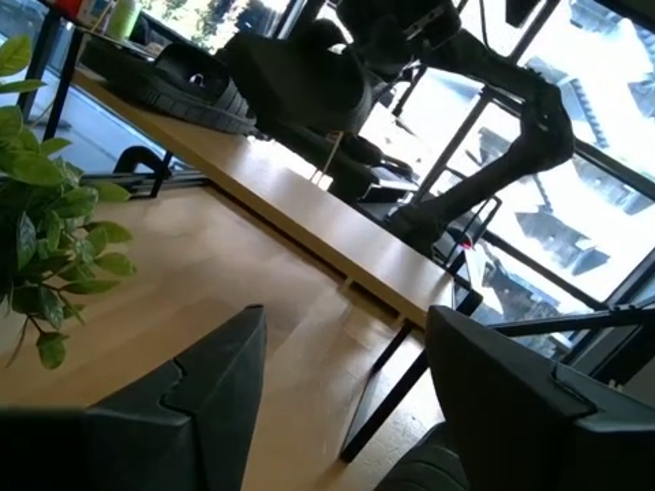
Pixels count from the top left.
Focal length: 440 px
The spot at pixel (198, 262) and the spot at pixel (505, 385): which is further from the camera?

the spot at pixel (198, 262)

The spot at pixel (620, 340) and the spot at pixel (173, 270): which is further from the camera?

the spot at pixel (620, 340)

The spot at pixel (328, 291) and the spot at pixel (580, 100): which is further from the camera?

the spot at pixel (580, 100)

